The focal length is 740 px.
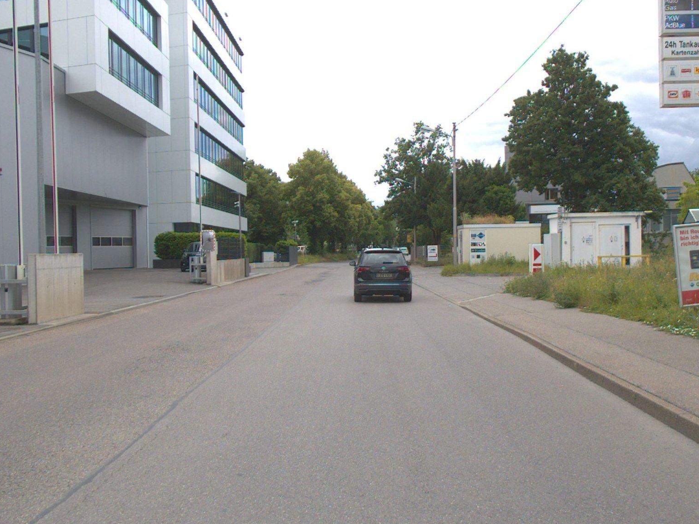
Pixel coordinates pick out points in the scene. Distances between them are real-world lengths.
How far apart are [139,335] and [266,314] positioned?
510 cm

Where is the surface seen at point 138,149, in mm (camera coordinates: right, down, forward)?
(-13063, -6641, 46162)

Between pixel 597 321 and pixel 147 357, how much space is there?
790 cm

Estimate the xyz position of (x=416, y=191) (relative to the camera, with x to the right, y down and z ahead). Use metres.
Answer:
(6.63, -6.66, 72.93)

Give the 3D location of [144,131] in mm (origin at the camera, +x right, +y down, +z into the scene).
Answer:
(-12528, -7576, 45432)

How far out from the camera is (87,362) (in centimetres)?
1061

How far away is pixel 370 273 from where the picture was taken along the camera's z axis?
72.6 feet

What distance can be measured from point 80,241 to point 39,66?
27.0m

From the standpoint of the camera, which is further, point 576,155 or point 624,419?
point 576,155

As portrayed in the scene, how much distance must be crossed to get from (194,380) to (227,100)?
203ft

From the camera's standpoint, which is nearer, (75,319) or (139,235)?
(75,319)

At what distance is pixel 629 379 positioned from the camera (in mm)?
8023

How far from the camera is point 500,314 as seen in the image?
652 inches

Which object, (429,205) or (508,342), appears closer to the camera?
(508,342)

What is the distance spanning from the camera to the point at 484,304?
19.7 meters

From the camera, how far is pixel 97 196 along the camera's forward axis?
39.1m

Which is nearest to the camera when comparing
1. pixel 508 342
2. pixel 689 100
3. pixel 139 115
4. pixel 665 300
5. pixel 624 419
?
pixel 624 419

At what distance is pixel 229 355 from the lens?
1131 centimetres

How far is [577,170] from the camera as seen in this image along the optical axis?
49248 millimetres

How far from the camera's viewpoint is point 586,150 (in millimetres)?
49748

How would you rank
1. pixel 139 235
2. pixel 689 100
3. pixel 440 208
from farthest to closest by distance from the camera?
pixel 440 208, pixel 139 235, pixel 689 100

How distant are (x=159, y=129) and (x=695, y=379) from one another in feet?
134

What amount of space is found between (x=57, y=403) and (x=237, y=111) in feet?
224
